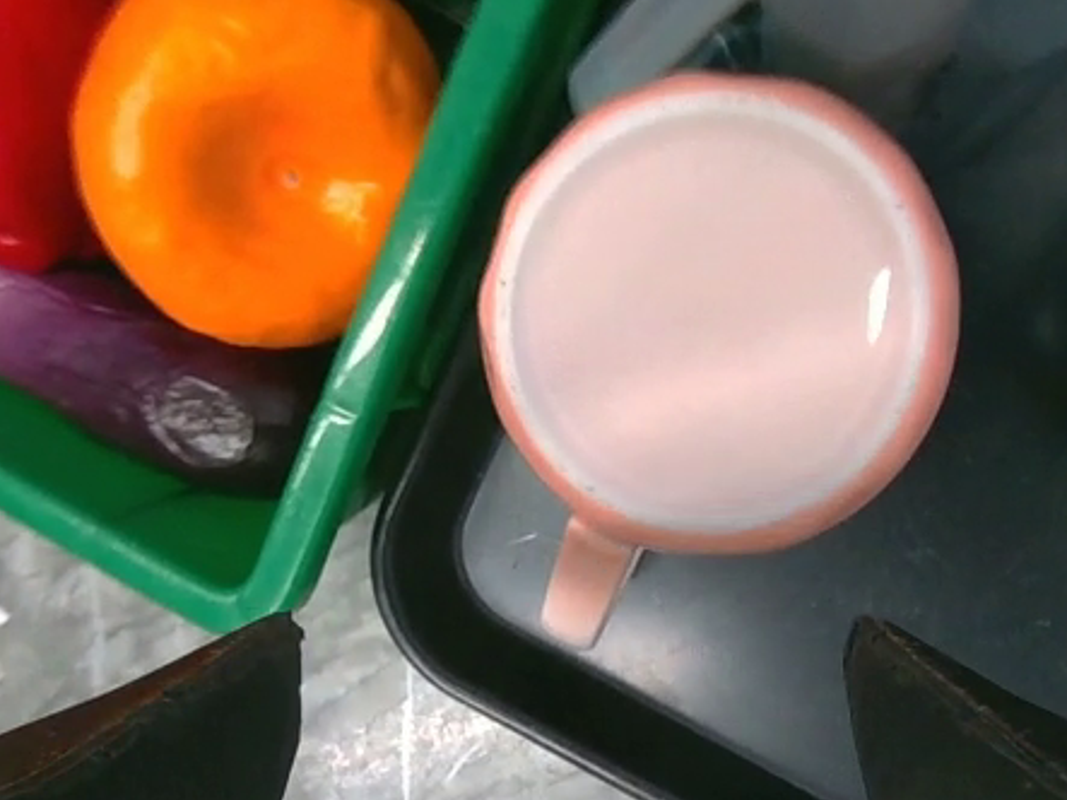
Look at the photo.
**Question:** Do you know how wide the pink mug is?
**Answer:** It's about 7.9 cm across.

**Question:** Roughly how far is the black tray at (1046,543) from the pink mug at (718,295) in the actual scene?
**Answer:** 13.2 cm

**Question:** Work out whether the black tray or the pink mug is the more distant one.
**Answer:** My answer is the black tray.

